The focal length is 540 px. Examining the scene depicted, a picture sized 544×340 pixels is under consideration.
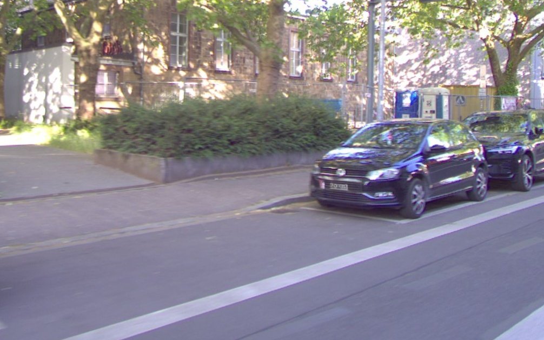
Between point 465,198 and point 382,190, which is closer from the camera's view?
point 382,190

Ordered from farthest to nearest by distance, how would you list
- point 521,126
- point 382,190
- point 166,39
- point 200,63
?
1. point 200,63
2. point 166,39
3. point 521,126
4. point 382,190

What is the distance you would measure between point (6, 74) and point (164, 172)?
22770 millimetres

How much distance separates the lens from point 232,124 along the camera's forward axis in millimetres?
11161

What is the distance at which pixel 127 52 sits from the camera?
27.5 metres

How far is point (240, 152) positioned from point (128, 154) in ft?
7.75

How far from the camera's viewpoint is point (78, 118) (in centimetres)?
1907

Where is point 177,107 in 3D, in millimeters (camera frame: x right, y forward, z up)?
(-1910, 10640, 1201)

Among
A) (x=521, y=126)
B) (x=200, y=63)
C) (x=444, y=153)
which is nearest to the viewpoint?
(x=444, y=153)

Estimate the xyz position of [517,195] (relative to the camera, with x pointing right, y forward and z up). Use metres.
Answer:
(4.38, 10.90, -0.40)

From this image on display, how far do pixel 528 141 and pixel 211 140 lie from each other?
21.0 ft

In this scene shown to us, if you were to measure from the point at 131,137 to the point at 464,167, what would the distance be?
6.21m

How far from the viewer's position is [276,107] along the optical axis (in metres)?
12.5

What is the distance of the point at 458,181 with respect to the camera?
9.41 m

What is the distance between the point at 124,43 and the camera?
90.8 feet

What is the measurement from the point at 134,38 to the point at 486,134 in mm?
19823

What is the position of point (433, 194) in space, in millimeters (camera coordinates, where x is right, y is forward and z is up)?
(2443, 9001, -336)

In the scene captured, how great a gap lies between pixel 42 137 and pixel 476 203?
12069 mm

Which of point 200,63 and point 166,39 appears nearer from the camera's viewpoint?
point 166,39

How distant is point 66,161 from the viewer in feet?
36.8

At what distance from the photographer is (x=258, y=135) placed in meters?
11.8

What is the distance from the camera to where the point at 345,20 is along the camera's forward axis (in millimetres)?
29861

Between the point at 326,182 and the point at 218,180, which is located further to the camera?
the point at 218,180
